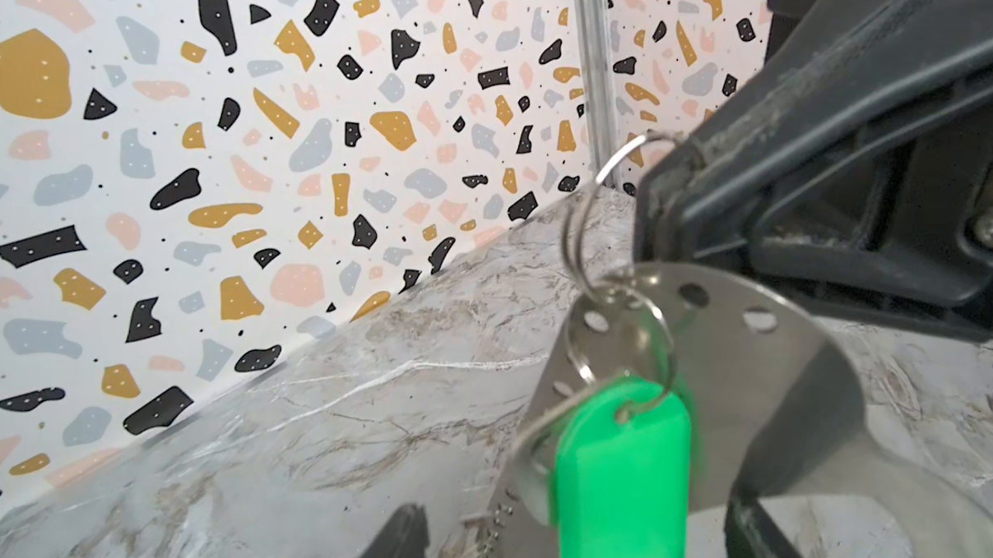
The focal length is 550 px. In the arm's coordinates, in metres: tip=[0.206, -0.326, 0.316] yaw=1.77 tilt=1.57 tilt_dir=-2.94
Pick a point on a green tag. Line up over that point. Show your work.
Green tag: pixel (623, 464)
Where the gripper would land: (567, 541)
Gap right in the picture ≈ 0.011 m
Gap up in the picture ≈ -0.007 m, after correcting for the viewing angle (in raw pixels, the point is above the landing spot)
Picture right, in the arm's axes = (cos(yaw), sin(yaw)) = (cos(1.77), sin(1.77)) = (-0.198, 0.980)
Picture up, in the arm's axes = (-sin(yaw), cos(yaw)) = (-0.980, -0.198)
Move = gap right × picture right + gap up × picture up = 0.011 × (-0.198, 0.980) + (-0.007) × (-0.980, -0.198) = (0.005, 0.012) m
Goal = tip + move = (0.206, -0.326) + (0.005, 0.012) = (0.211, -0.314) m
Distance to move = √(0.005² + 0.012²) = 0.013 m
Lined up before moving (within 0.02 m)? 0.013 < 0.02, so yes
